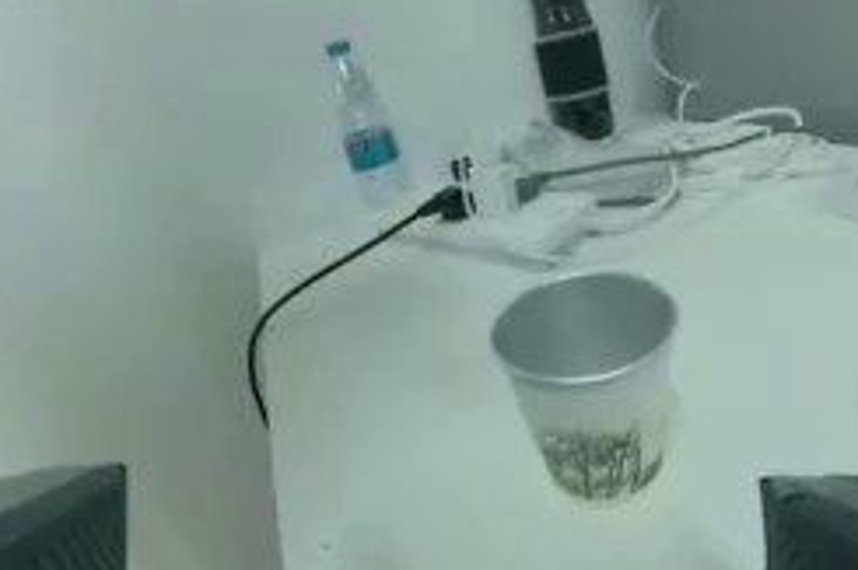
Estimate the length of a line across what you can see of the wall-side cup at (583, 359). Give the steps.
Actual size ≈ 9.8 cm
Edges: (583, 274), (583, 498)
Size in pixels = 498 − 274 = 224 px
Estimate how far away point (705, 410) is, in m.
0.24
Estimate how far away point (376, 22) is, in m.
0.66
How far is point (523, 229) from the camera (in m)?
0.45
